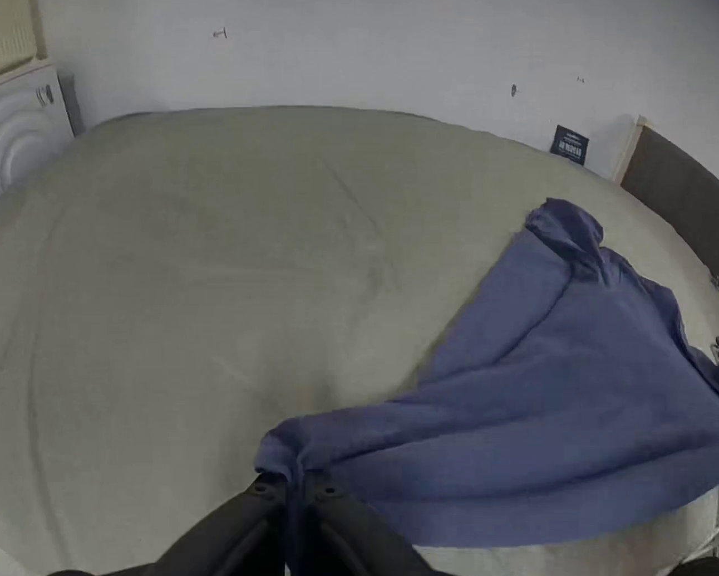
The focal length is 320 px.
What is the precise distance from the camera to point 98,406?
0.501 ft

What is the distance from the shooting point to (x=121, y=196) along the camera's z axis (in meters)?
0.357

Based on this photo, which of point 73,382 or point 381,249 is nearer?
point 73,382

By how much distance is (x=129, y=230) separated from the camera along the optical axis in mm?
296

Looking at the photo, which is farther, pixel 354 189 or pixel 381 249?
pixel 354 189

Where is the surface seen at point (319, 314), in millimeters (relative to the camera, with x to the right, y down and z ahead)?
(-30, 20, 240)

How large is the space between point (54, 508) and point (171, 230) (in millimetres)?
288

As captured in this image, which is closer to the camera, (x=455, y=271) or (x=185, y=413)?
(x=185, y=413)

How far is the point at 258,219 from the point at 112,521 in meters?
0.307

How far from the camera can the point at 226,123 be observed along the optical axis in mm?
671

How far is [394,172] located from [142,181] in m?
0.386

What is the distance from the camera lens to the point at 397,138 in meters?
0.664

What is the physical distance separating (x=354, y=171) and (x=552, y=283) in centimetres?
30.7

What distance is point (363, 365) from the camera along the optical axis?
21.3cm

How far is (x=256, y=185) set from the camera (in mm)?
390

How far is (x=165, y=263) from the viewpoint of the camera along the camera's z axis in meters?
0.262

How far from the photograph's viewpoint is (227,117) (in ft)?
2.430

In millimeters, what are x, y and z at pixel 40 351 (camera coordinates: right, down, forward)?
(-267, 42, 168)

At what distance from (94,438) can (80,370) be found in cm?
6.2

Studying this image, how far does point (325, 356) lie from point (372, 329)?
4.4cm

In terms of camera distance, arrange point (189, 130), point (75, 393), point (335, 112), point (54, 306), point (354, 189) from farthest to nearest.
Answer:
1. point (335, 112)
2. point (189, 130)
3. point (354, 189)
4. point (54, 306)
5. point (75, 393)

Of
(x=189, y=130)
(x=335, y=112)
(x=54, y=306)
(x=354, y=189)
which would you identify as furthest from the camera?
(x=335, y=112)

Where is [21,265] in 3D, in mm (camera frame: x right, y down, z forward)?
(-413, -53, 238)
